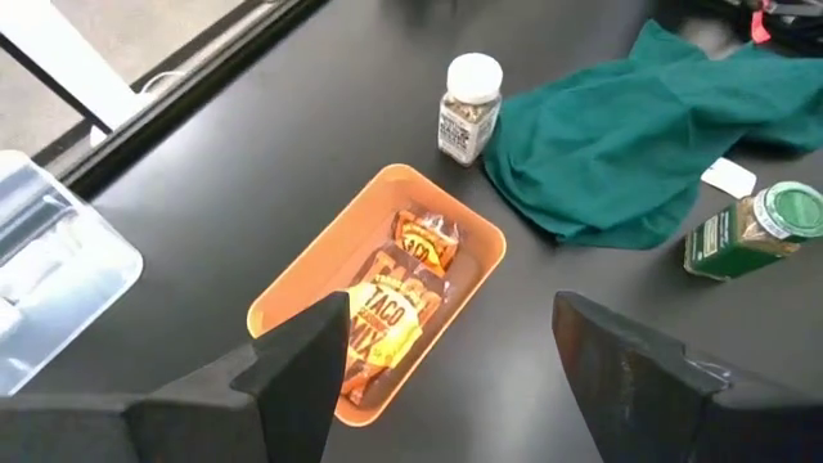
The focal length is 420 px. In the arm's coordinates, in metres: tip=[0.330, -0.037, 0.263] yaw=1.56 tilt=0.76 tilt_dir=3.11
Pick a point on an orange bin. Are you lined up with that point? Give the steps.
Orange bin: pixel (322, 270)
Where the gripper would land, going straight down: (420, 383)
Offset right in the image ~ -0.087 m
Offset up in the image ~ 0.090 m
Image right, in the arm's axes = (cos(yaw), sin(yaw)) = (cos(1.56), sin(1.56)) = (0.011, 1.000)
Image up, in the arm's axes = (-sin(yaw), cos(yaw)) = (-1.000, 0.011)
Move = offset right * image right + offset up * image up = -0.087 * (0.011, 1.000) + 0.090 * (-1.000, 0.011) = (-0.091, -0.086) m
Goal = tip + move = (0.330, -0.037) + (-0.091, -0.086) = (0.239, -0.123) m
Length of the move = sqrt((-0.091)**2 + (-0.086)**2) = 0.125 m
Lined up (within 0.02 m)? 0.125 >= 0.02, so no
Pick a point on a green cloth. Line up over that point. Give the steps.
Green cloth: pixel (607, 142)
Where the gripper would land, going straight down: (420, 383)
Offset right in the image ~ 0.176 m
Offset up in the image ~ 0.213 m
Image right, in the arm's axes = (cos(yaw), sin(yaw)) = (cos(1.56), sin(1.56)) = (0.011, 1.000)
Image up, in the arm's axes = (-sin(yaw), cos(yaw)) = (-1.000, 0.011)
Move = offset right * image right + offset up * image up = 0.176 * (0.011, 1.000) + 0.213 * (-1.000, 0.011) = (-0.211, 0.178) m
Goal = tip + move = (0.330, -0.037) + (-0.211, 0.178) = (0.119, 0.141) m
Length of the move = sqrt((-0.211)**2 + 0.178**2) = 0.276 m
Lined up before the move (within 0.02 m)? 0.276 >= 0.02, so no
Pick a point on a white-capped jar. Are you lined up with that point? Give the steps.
White-capped jar: pixel (470, 103)
Where the gripper would land, going straight down: (420, 383)
Offset right in the image ~ 0.039 m
Offset up in the image ~ 0.217 m
Image right, in the arm's axes = (cos(yaw), sin(yaw)) = (cos(1.56), sin(1.56)) = (0.011, 1.000)
Image up, in the arm's axes = (-sin(yaw), cos(yaw)) = (-1.000, 0.011)
Move = offset right * image right + offset up * image up = 0.039 * (0.011, 1.000) + 0.217 * (-1.000, 0.011) = (-0.217, 0.041) m
Goal = tip + move = (0.330, -0.037) + (-0.217, 0.041) = (0.113, 0.004) m
Length of the move = sqrt((-0.217)**2 + 0.041**2) = 0.221 m
Lined up (within 0.02 m)? 0.221 >= 0.02, so no
